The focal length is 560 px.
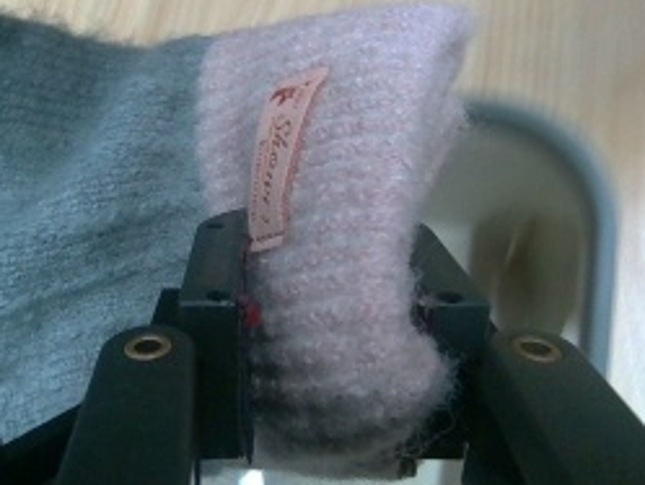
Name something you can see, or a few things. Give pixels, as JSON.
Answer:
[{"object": "grey-and-pink knit glove", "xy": [99, 226]}]

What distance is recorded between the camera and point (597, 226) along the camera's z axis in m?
0.234

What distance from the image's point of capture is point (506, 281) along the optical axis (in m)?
0.235

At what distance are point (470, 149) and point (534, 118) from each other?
0.097 feet

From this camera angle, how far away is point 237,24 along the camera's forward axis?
31.5 centimetres

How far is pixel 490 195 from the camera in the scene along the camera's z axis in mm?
248

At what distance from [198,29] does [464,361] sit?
294 millimetres

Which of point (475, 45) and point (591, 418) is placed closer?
point (591, 418)

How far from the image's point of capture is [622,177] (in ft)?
0.781

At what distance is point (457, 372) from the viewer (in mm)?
80

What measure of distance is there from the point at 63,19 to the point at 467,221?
11.49 inches

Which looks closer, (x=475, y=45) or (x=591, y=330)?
(x=591, y=330)

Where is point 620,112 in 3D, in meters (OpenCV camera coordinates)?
(0.122, -0.054, 0.247)

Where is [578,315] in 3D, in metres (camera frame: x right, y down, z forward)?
(0.096, 0.027, 0.225)

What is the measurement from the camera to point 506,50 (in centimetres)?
26.9

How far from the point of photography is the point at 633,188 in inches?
9.29

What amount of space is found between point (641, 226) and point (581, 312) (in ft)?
0.134

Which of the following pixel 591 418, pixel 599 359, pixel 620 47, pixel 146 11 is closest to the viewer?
pixel 591 418
